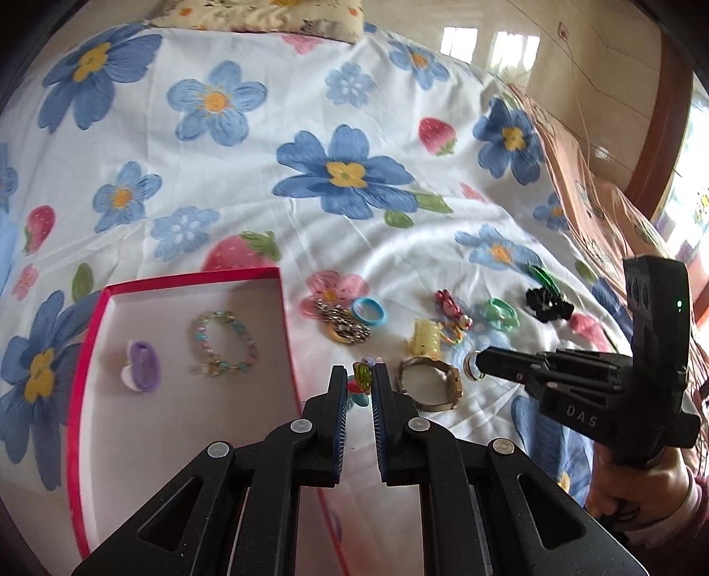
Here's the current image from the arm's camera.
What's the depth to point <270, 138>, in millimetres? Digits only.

417

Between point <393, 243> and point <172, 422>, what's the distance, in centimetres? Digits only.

33.9

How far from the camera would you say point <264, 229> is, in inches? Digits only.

14.1

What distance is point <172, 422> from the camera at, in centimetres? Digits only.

16.8

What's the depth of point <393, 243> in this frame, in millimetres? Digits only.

374

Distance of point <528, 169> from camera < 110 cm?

yes

